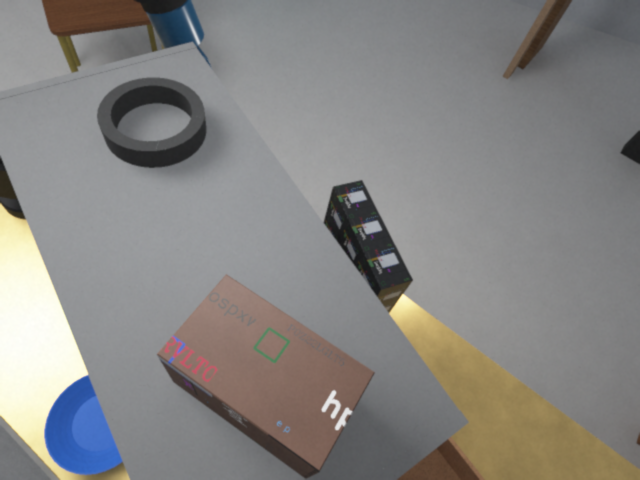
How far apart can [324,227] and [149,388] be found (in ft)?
0.67

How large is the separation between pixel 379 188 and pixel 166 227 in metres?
1.77

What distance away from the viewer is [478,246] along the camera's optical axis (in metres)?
2.01

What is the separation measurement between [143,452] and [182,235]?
0.18 m

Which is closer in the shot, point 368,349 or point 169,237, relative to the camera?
point 368,349

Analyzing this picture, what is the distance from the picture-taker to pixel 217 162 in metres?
0.45

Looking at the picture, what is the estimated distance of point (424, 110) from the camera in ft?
7.95

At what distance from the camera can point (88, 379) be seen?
2.572ft

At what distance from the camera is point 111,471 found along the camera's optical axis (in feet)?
2.42

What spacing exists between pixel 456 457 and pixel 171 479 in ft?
2.00

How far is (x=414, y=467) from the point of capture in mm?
799

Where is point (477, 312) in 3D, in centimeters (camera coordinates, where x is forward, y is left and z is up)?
(184.2, -64.7, -29.8)

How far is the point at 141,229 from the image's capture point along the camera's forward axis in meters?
0.40

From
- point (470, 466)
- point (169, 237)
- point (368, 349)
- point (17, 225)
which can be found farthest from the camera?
point (17, 225)

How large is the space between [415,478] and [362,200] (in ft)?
1.64

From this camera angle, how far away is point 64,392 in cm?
76.6

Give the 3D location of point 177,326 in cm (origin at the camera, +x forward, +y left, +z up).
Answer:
(36.1, 11.5, -7.0)

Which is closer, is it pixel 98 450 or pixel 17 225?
pixel 98 450

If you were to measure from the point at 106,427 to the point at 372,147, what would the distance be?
177.7 cm

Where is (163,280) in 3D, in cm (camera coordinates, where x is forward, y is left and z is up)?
(37.9, 13.2, -3.4)

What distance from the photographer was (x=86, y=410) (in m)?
0.77

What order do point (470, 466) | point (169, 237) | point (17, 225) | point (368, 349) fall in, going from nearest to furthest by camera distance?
point (368, 349) < point (169, 237) < point (470, 466) < point (17, 225)
